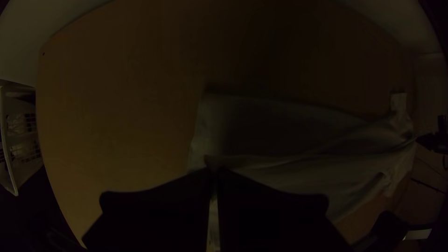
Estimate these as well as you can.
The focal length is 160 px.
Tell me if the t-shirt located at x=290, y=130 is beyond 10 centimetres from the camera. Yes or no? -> yes
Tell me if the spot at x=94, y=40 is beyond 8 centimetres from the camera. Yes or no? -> yes
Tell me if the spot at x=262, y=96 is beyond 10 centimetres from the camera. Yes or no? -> yes
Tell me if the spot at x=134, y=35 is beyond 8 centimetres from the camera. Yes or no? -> yes
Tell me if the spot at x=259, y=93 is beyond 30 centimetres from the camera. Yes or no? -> no
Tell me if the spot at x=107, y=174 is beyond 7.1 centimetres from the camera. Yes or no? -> yes
